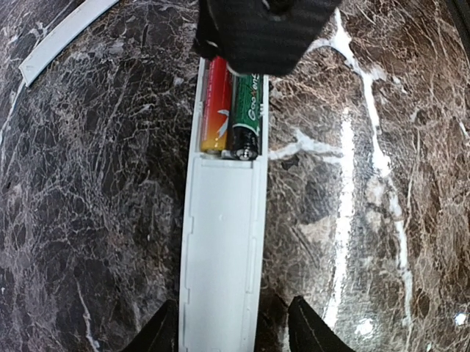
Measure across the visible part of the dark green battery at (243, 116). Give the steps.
Physical size ≈ 1.0 cm
Edge pixels: (230, 116), (259, 117)
Apparent size = √((259 − 230)² + (117 − 116)²) = 29 px
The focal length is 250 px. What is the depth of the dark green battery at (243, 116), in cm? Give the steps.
Distance = focal length × physical size ÷ apparent size = 250 × 1.0 ÷ 29 = 8.6 cm
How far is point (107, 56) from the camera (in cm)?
12.9
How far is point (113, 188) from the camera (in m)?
0.116
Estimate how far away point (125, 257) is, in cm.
11.0
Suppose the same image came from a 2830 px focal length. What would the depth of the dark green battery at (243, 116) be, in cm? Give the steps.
Distance = focal length × physical size ÷ apparent size = 2830 × 1.0 ÷ 29 = 97.6 cm
